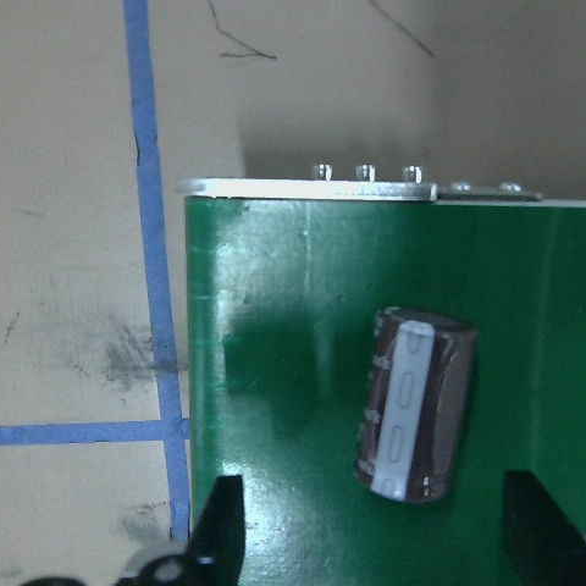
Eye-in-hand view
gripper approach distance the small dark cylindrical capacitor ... 0.020 m.
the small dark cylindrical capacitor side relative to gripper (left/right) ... Right.
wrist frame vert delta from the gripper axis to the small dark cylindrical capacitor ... Up by 0.035 m.
